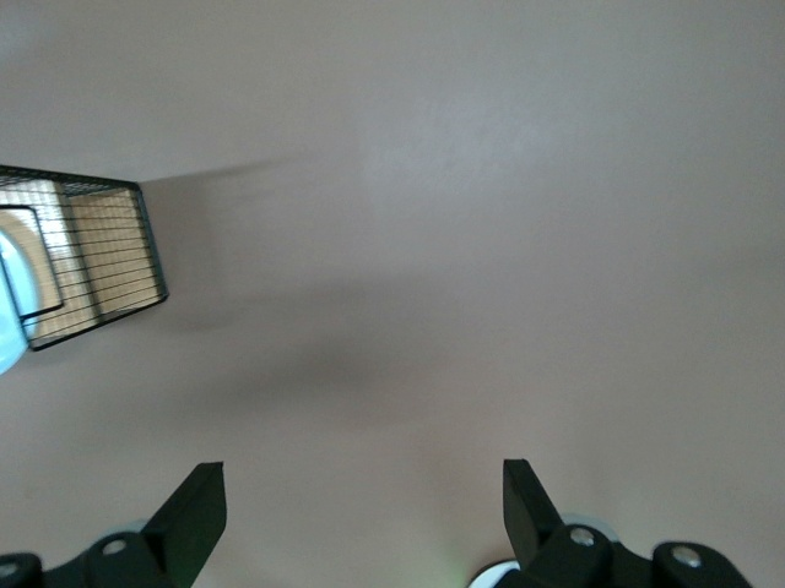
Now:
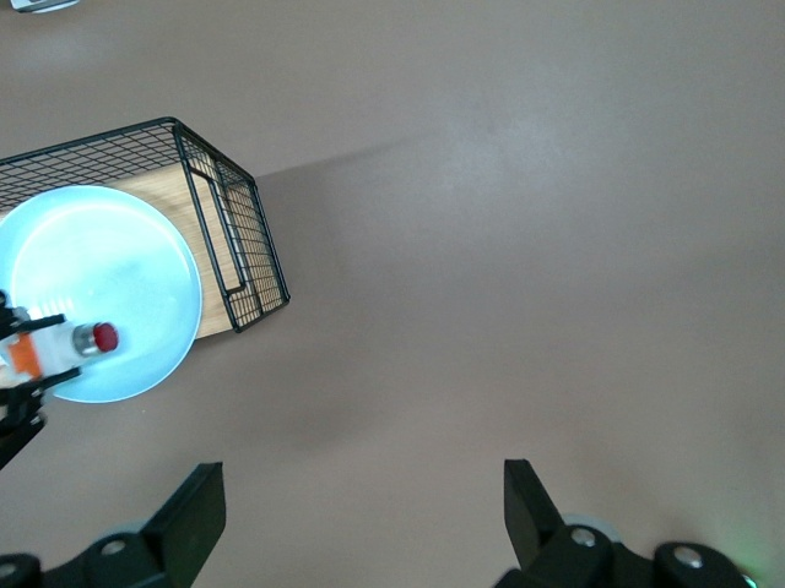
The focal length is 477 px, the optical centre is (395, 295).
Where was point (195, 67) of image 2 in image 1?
[86, 73]
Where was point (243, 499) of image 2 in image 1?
[124, 464]
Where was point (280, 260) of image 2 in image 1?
[161, 260]
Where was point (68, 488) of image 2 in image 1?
out of view
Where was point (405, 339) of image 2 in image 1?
[272, 343]
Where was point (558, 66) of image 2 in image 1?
[435, 97]
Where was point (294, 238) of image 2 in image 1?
[175, 241]
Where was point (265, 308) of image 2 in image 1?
[114, 313]
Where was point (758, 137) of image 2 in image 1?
[632, 184]
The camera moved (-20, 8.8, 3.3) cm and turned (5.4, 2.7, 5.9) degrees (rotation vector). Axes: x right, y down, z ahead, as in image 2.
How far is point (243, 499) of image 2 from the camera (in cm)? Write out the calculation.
In image 1: (124, 464)
Lens distortion: small
Without the rotation = (124, 464) rotated by (-5.4, -2.7, -5.9) degrees = (104, 553)
Shift in x = 104 − 243 = -139 px
Pixels from centre = 104 − 395 = -291 px
Depth = (focal length × move right − pixels from centre × move ahead) / shift = (477 × (-20) − (-291) × 3.3) / (-139) = (-9540 − (-960.3)) / (-139) = -8579.7 / (-139) = 61.7 cm
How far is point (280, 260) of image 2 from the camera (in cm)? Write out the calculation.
In image 1: (161, 260)
Lens distortion: small
Without the rotation = (161, 260) rotated by (-5.4, -2.7, -5.9) degrees = (132, 331)
Shift in x = 132 − 280 = -148 px
Pixels from centre = 132 − 395 = -263 px
Depth = (focal length × move right − pixels from centre × move ahead) / shift = (477 × (-20) − (-263) × 3.3) / (-148) = (-9540 − (-867.9)) / (-148) = -8672.1 / (-148) = 58.6 cm
